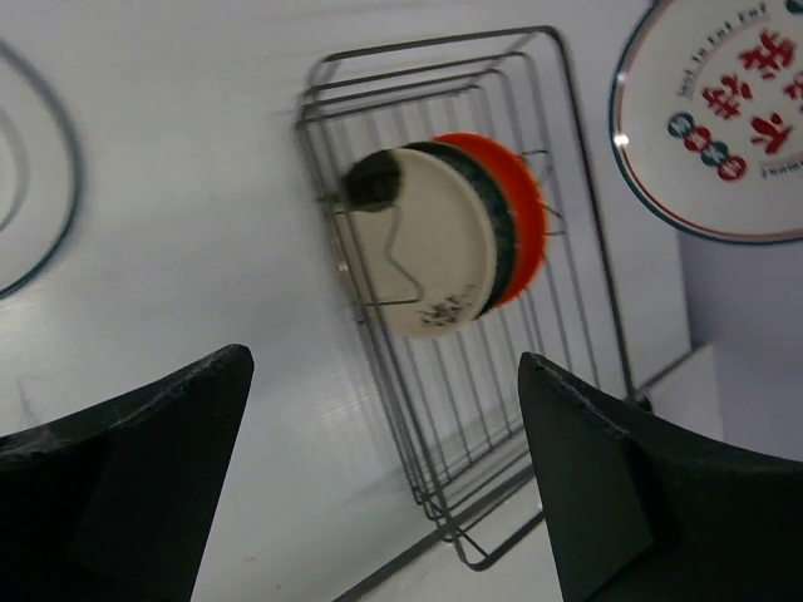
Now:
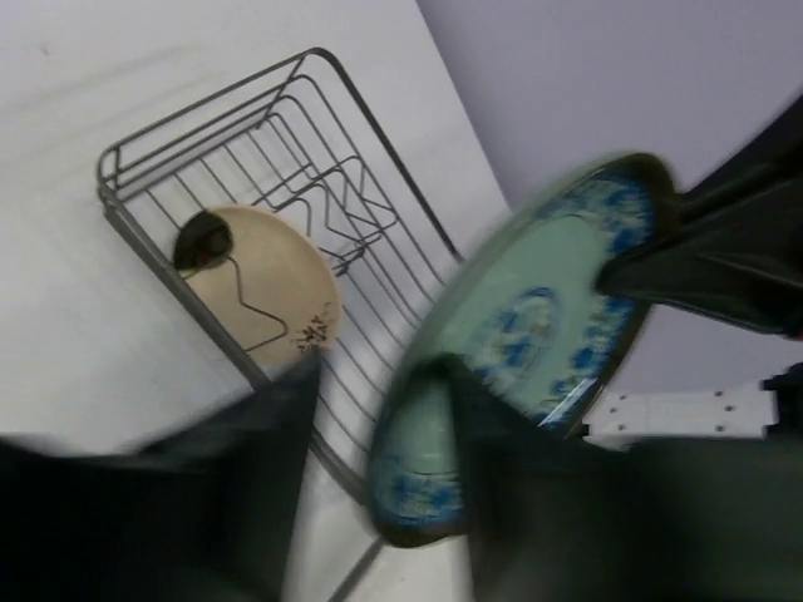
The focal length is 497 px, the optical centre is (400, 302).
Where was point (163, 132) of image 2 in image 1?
[370, 68]
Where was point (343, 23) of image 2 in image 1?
[577, 12]
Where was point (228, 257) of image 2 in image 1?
[391, 204]
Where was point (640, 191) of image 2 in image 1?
moved
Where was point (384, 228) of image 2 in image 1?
[546, 235]
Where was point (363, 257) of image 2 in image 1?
hidden
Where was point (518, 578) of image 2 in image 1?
on the gripper
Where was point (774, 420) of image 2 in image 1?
out of view
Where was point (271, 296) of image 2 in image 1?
[418, 258]
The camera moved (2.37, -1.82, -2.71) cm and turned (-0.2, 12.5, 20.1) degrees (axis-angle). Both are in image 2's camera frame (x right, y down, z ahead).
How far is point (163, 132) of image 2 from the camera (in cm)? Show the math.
In image 1: (370, 68)
Lens distortion: small
With the camera's turn undone = (370, 68) rotated by (0.2, -12.5, -20.1) degrees = (175, 98)
Parallax in y = 98 − 132 = -34 px
Pixels from centre = 98 − 302 = -204 px
Depth = (focal length × move down − pixels from centre × move ahead) / parallax = (497 × (-1.82) − (-204) × (-2.71)) / (-34) = (-904.54 − 552.84) / (-34) = -1457.38 / (-34) = 42.9 cm
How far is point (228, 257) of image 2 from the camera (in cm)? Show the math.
In image 1: (391, 204)
Lens distortion: small
With the camera's turn undone = (391, 204) rotated by (0.2, -12.5, -20.1) degrees = (247, 227)
Parallax in y = 227 − 257 = -30 px
Pixels from centre = 227 − 302 = -75 px
Depth = (focal length × move down − pixels from centre × move ahead) / parallax = (497 × (-1.82) − (-75) × (-2.71)) / (-30) = (-904.54 − 203.25) / (-30) = -1107.79 / (-30) = 36.9 cm
